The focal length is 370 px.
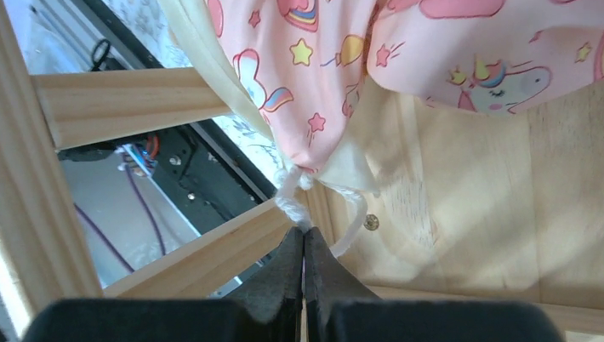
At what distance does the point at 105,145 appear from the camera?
0.46m

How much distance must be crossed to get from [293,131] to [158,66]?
16.32 inches

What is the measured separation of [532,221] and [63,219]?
23.5 cm

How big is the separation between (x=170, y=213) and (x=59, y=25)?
347 millimetres

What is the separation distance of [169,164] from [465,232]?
41.5 cm

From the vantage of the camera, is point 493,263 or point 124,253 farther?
point 124,253

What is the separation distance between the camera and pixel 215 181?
48.9 cm

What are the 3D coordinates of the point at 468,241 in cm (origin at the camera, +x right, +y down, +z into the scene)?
(10.8, 4.6, 23.5)

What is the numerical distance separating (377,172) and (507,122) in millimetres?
86

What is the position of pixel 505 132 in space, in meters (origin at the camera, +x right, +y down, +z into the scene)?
(0.116, -0.022, 0.207)

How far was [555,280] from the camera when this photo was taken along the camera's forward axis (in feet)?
0.70

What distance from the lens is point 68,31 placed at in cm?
58.3

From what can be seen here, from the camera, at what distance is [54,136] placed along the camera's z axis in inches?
5.00

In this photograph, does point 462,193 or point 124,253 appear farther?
point 124,253

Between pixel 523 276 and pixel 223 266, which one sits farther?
pixel 523 276

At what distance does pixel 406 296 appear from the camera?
26.0 centimetres

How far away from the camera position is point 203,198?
0.51 meters

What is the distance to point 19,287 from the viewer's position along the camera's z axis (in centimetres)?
11.8

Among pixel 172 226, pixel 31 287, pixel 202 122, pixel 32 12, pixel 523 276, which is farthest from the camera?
pixel 32 12

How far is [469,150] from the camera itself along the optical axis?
22.0cm

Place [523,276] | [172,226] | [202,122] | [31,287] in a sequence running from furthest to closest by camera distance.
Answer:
[172,226] > [202,122] > [523,276] > [31,287]

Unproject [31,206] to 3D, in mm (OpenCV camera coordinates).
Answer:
(-90, 12, 122)

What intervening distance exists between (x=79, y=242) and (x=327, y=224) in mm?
164
